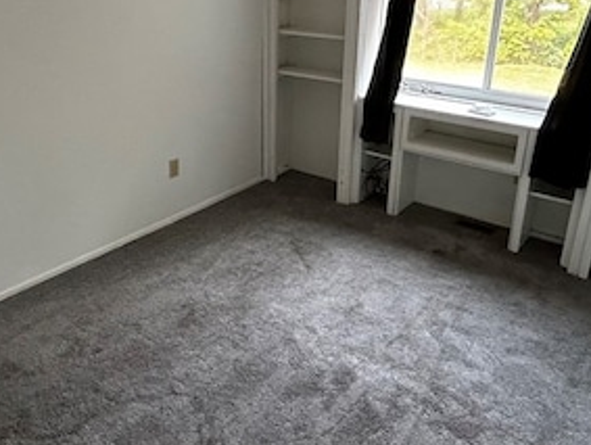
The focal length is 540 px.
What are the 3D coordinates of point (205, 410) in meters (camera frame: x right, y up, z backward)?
(-0.35, -0.71, -2.15)

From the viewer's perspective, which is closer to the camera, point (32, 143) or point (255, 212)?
point (32, 143)

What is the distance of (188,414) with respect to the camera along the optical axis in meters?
2.13

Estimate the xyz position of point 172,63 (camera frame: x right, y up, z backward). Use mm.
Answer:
(-780, 1007, -3249)

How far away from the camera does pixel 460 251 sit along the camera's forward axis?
10.9 feet

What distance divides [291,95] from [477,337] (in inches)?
96.7

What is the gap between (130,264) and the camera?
3125mm

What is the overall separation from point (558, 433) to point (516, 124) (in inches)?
65.3

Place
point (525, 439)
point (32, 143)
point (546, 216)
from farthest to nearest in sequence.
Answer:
point (546, 216) → point (32, 143) → point (525, 439)

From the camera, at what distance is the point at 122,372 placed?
7.59ft

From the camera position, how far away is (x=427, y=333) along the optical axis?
2.63m

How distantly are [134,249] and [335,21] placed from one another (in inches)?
84.4

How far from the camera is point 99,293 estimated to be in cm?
284

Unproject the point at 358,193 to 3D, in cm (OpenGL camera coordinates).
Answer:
(44, 24, -393)

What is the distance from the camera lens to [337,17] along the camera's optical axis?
3.81m

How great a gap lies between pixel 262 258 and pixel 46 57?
160cm

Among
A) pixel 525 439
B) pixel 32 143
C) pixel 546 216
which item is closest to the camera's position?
pixel 525 439

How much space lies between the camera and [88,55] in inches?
109

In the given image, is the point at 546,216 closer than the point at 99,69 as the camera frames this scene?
No

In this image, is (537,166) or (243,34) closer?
(537,166)

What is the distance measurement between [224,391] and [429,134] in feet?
7.32

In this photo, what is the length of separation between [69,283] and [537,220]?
2.81 m

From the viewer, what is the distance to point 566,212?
3.33 meters
